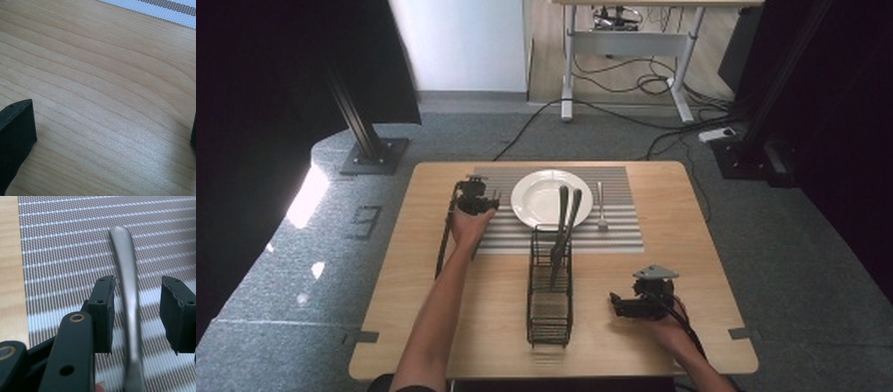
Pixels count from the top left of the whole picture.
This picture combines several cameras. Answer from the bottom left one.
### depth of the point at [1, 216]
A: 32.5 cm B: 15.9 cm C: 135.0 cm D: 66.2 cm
B

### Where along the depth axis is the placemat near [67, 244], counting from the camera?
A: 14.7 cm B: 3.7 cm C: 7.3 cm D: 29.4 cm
A

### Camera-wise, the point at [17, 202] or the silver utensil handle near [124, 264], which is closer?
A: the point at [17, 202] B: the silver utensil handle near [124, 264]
B

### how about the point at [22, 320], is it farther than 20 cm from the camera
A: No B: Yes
A

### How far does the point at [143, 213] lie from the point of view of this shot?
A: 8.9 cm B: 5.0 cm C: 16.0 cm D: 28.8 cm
C

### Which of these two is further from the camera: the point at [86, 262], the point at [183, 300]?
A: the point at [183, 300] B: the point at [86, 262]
B

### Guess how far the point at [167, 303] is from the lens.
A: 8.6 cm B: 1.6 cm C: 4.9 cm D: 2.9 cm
A

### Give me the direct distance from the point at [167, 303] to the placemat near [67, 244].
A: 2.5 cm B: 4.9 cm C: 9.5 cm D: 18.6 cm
C

